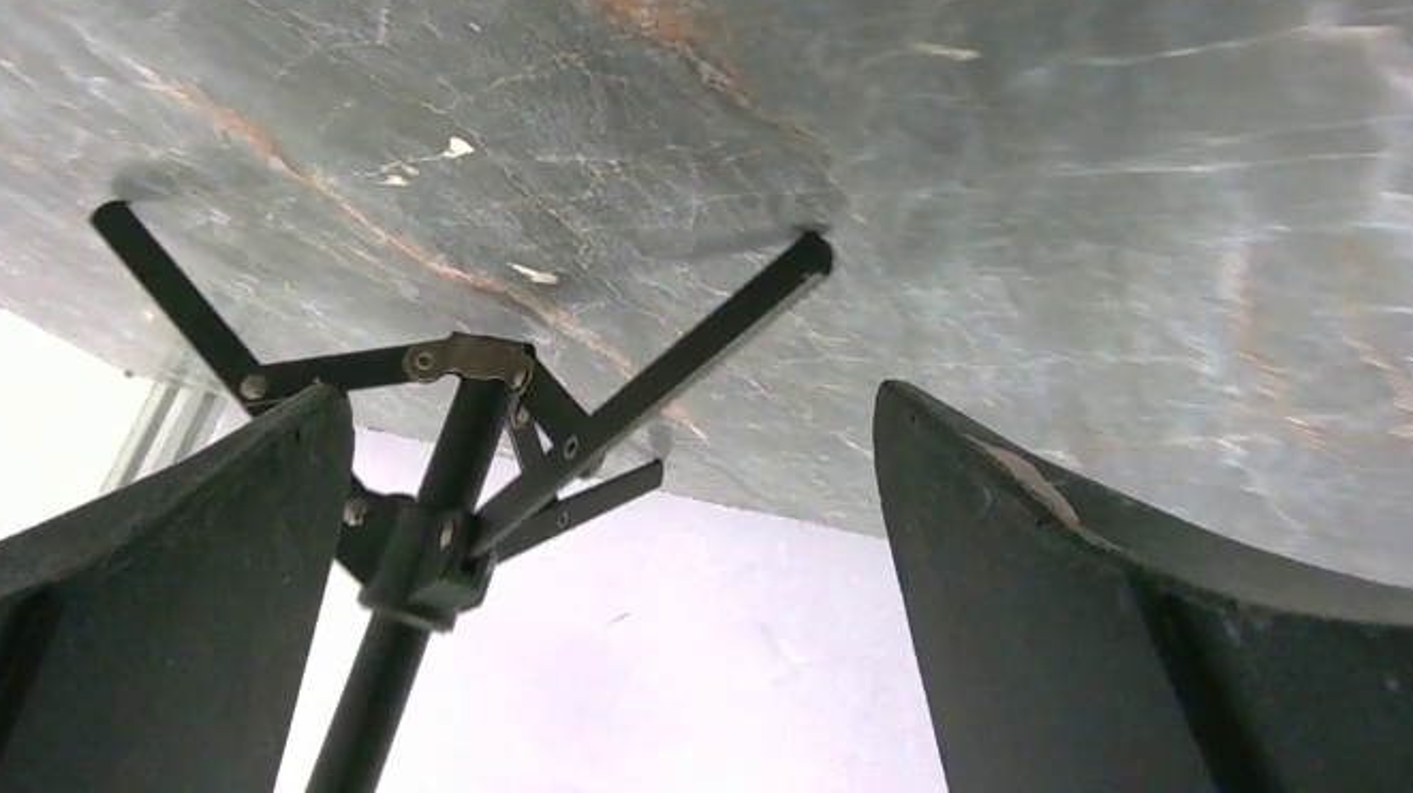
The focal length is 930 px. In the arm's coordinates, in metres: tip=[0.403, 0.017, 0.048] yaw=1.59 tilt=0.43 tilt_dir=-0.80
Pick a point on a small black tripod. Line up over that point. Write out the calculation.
Small black tripod: at (422, 548)
Where the gripper would land: (671, 218)
Gap right in the picture ≈ -0.035 m
Gap up in the picture ≈ -0.064 m
Picture right, in the arm's axes = (cos(yaw), sin(yaw)) = (cos(1.59), sin(1.59)) = (-0.019, 1.000)
Picture up, in the arm's axes = (-sin(yaw), cos(yaw)) = (-1.000, -0.019)
Move = gap right × picture right + gap up × picture up = -0.035 × (-0.019, 1.000) + (-0.064) × (-1.000, -0.019) = (0.065, -0.034) m
Goal = tip + move = (0.403, 0.017) + (0.065, -0.034) = (0.468, -0.017) m
Distance to move = √(0.065² + (-0.034)²) = 0.073 m
Lined up before the move (within 0.02 m)? 0.073 ≥ 0.02, so no
